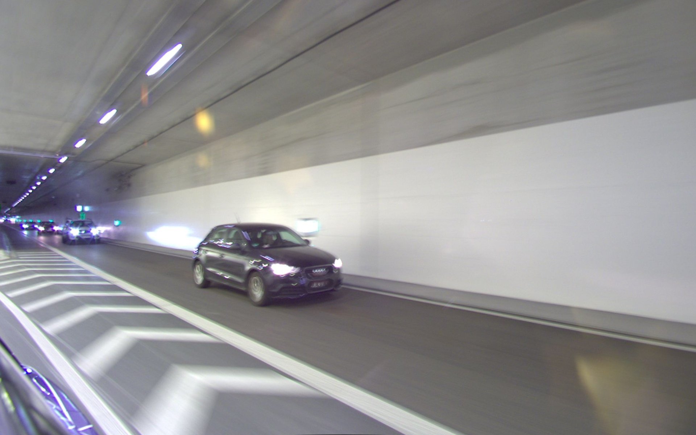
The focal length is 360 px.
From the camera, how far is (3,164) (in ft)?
67.4

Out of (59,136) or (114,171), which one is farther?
(114,171)

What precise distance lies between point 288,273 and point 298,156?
17.5 feet

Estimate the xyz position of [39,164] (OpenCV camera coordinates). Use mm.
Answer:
(-17504, -2883, 20892)

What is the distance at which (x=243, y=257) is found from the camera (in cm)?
692

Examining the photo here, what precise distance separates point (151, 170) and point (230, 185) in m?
10.8

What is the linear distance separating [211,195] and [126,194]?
15.0 metres

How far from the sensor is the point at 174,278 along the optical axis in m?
10.8

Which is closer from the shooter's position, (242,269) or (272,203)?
(242,269)

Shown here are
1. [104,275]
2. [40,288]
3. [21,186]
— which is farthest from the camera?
[21,186]

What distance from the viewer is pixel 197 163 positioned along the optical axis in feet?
56.3

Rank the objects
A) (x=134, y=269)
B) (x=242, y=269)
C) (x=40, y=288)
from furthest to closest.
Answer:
1. (x=134, y=269)
2. (x=40, y=288)
3. (x=242, y=269)

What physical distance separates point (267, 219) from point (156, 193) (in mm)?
12646

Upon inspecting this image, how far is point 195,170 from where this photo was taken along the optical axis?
1734 centimetres

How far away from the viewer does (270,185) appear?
12.4 metres

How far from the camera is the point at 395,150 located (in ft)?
28.0

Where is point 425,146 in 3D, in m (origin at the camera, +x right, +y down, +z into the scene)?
(1.82, -1.49, 7.96)

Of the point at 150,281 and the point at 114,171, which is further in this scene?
the point at 114,171

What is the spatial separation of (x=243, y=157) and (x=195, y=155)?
4778 millimetres

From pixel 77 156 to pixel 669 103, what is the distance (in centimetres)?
2244

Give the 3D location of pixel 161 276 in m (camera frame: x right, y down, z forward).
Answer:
(-5.65, 1.82, 11.30)

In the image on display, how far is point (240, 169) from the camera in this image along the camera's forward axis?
14.0 m

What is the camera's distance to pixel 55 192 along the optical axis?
3780cm
